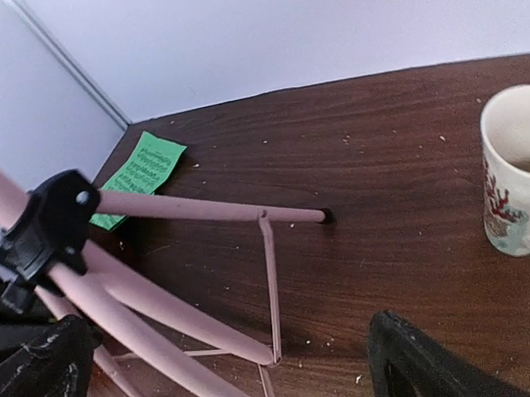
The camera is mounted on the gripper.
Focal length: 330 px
> If the white mug were knocked straight sideways toward the farther of the photo's left and right edges, which edge would it head for, left or right?
left
> For the white mug to stay on its side of the gripper but get farther away, must it move right or left in the camera's view?
right
